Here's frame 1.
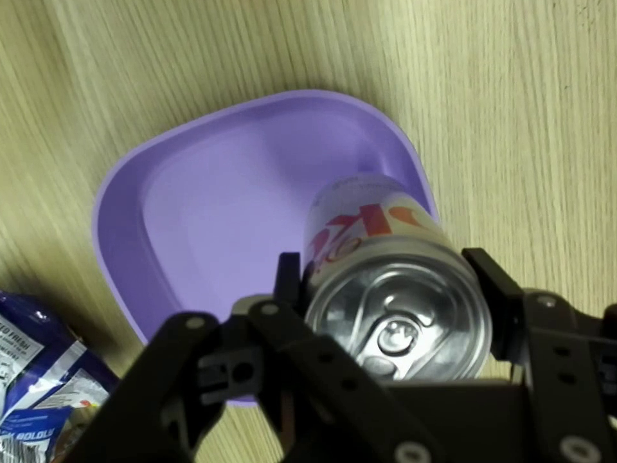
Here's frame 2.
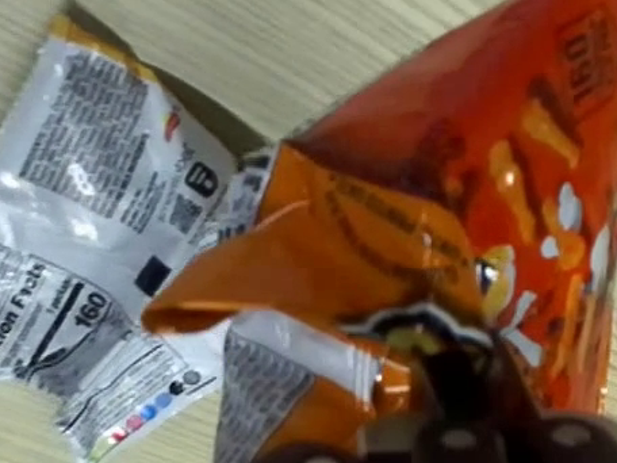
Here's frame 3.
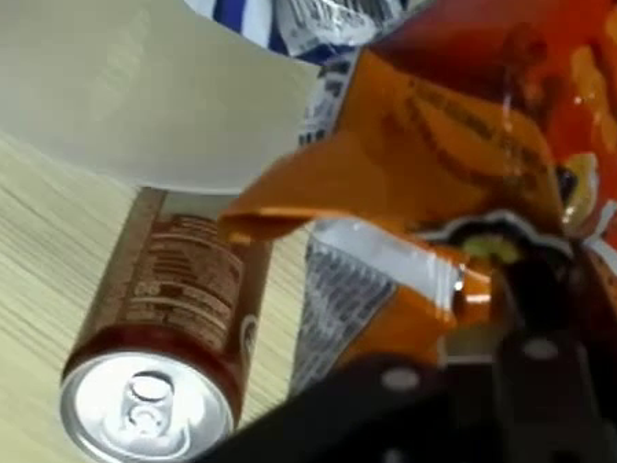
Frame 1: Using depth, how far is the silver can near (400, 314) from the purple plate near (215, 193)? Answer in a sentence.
The purple plate near (215, 193) lies at a distance from the silver can near (400, 314) of about 16.3 centimeters.

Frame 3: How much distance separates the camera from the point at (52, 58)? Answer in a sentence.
In camera coordinates, the point at (52, 58) has a depth of 30.0 centimeters.

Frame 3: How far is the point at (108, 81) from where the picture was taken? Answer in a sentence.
Relative to the camera, the point at (108, 81) sits at a depth of 30.2 centimeters.

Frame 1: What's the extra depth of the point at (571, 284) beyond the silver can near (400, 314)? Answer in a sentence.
The front-to-back separation from the silver can near (400, 314) back to the point at (571, 284) is 16.8 centimeters.

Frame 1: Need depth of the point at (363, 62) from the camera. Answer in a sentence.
The distance between the lens and the point at (363, 62) is 24.5 centimeters.

